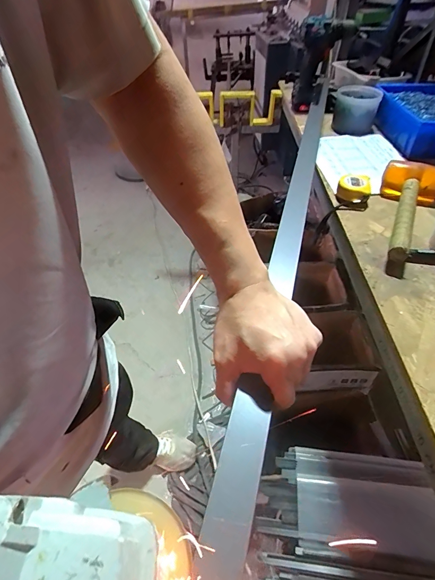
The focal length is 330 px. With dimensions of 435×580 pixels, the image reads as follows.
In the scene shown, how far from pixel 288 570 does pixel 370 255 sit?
588 millimetres

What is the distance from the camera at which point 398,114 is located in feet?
2.721

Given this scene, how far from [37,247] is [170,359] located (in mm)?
1298

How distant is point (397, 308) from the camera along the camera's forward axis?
478 millimetres

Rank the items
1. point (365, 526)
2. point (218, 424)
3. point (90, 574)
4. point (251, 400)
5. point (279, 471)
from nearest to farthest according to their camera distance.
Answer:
1. point (90, 574)
2. point (251, 400)
3. point (365, 526)
4. point (279, 471)
5. point (218, 424)

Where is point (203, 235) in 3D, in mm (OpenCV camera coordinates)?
(-14, -54, 329)

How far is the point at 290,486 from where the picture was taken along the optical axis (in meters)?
0.698

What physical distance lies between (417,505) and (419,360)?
1.283 ft

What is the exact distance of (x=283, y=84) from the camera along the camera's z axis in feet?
4.119

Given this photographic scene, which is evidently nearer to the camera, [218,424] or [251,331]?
[251,331]

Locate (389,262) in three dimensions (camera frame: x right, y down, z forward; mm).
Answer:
(275, -44, 533)

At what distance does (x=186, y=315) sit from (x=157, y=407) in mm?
474

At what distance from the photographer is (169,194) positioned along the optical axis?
1.091 ft

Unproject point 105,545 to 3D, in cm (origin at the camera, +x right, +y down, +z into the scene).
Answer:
(-5.8, 13.4, 17.3)

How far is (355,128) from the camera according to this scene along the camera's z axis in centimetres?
97.0

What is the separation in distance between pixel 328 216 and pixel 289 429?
2.608ft

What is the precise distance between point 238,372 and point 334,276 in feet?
2.943

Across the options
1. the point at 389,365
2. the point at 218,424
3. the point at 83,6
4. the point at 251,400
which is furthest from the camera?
the point at 218,424

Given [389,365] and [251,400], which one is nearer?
[251,400]

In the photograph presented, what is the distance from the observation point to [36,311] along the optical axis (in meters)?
0.223

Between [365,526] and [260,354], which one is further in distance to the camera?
[365,526]

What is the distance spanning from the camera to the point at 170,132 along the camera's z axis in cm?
30.0

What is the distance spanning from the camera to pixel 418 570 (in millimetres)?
578
